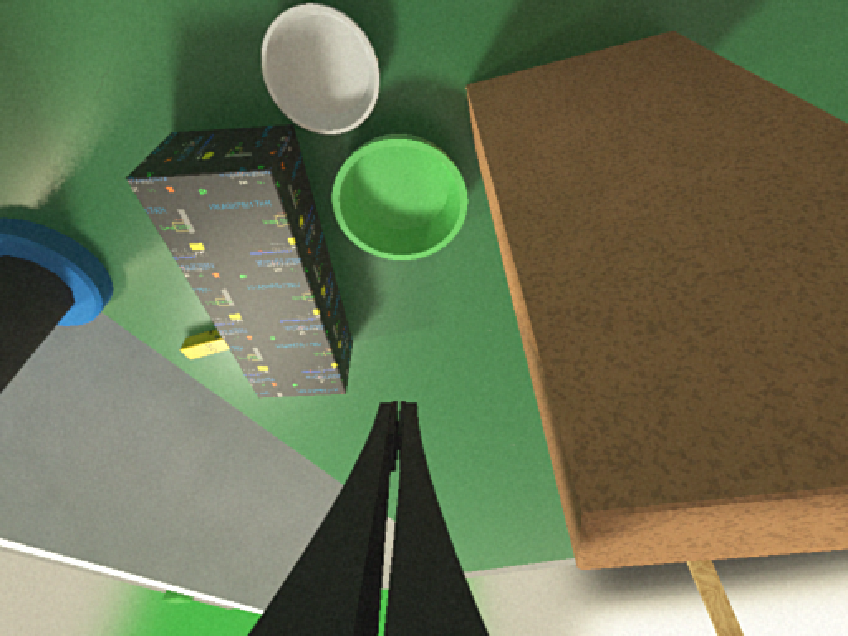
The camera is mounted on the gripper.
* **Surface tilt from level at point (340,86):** 0 degrees
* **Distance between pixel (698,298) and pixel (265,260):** 21.8 cm
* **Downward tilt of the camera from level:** 45 degrees
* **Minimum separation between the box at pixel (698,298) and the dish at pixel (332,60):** 4.7 cm
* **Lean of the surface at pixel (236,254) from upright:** 90 degrees
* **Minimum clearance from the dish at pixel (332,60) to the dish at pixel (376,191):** 1.0 cm
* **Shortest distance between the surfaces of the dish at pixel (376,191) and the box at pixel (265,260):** 1.8 cm
